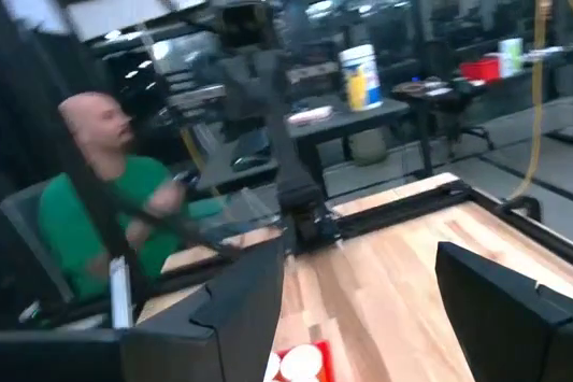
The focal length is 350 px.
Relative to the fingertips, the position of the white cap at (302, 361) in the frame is lower.
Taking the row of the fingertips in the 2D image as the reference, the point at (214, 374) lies below it.
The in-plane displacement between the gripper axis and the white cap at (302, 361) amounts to 45 mm left and 256 mm down.
